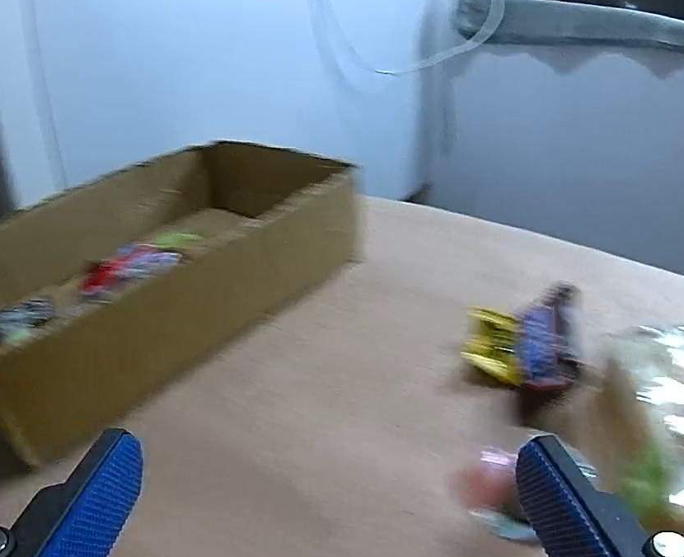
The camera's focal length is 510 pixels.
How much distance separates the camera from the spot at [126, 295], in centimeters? 19.8
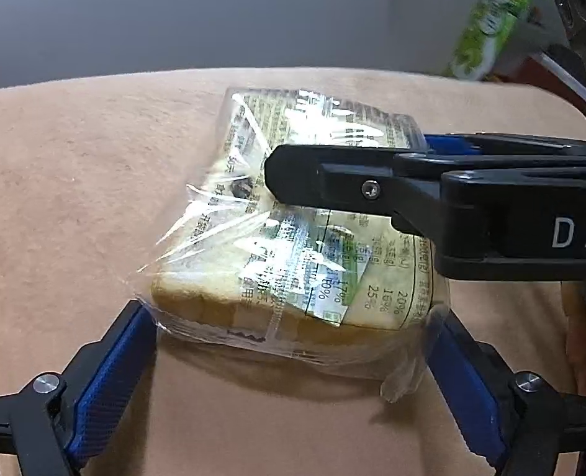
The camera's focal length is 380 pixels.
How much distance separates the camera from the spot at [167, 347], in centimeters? 11.6
